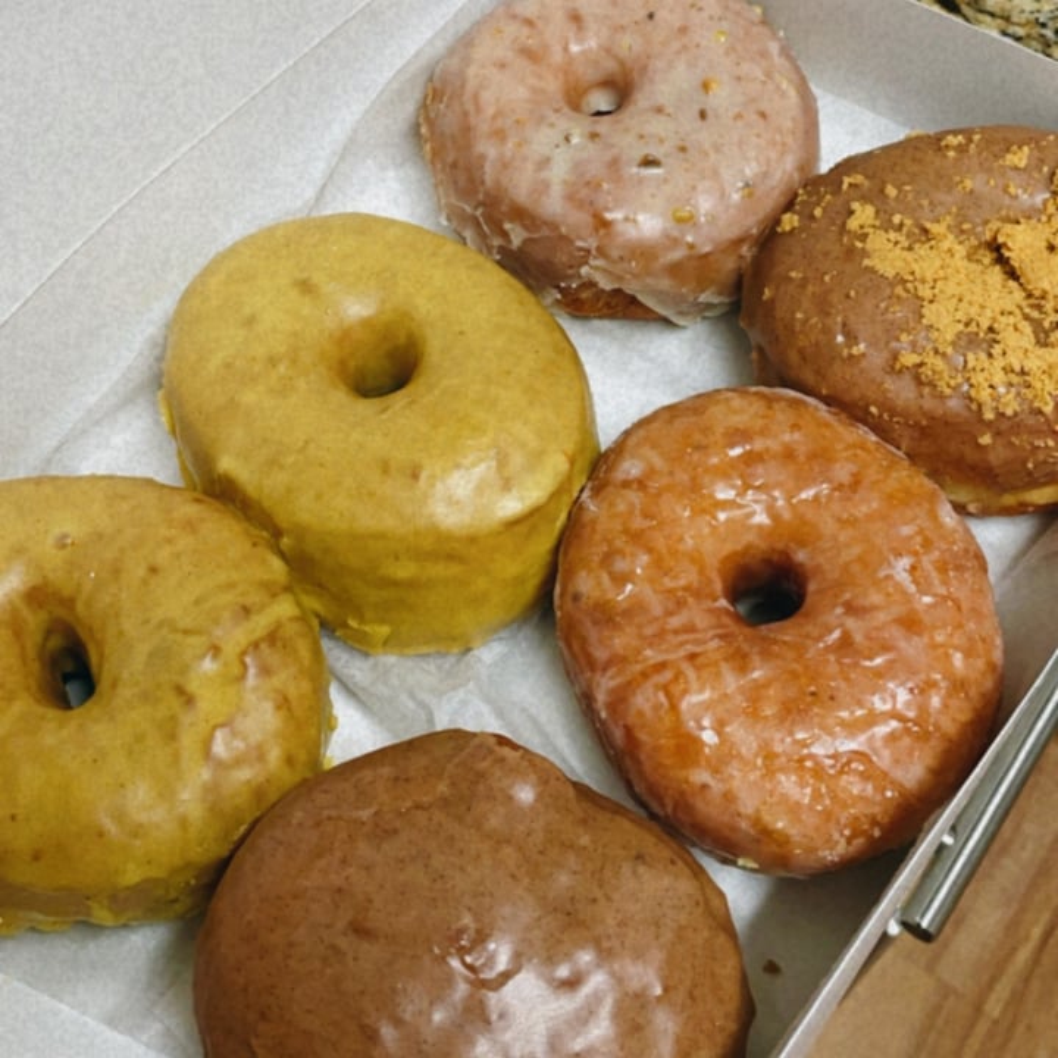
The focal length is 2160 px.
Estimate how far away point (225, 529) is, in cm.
43.0
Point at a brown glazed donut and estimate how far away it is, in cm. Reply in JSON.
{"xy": [468, 920], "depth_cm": 38.4}
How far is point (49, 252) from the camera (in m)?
0.472
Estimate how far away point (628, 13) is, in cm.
49.7
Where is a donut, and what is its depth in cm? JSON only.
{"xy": [776, 629], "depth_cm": 43.0}
